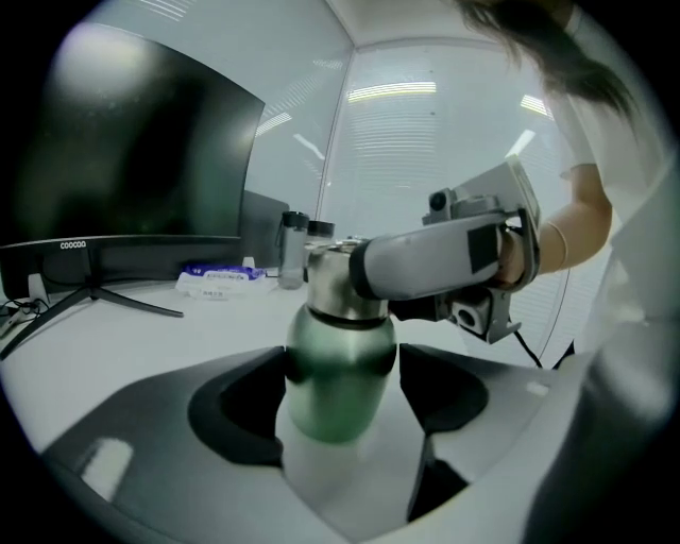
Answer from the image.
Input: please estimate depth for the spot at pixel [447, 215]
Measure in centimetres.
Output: 12.2
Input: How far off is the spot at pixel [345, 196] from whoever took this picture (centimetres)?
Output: 71.1
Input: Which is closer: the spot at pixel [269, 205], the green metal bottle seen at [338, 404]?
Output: green metal bottle seen at [338, 404]
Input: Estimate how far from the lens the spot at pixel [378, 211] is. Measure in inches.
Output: 25.5
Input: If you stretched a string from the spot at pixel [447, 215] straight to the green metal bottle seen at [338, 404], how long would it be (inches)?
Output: 6.7
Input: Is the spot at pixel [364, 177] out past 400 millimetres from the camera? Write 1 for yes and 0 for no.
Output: 1
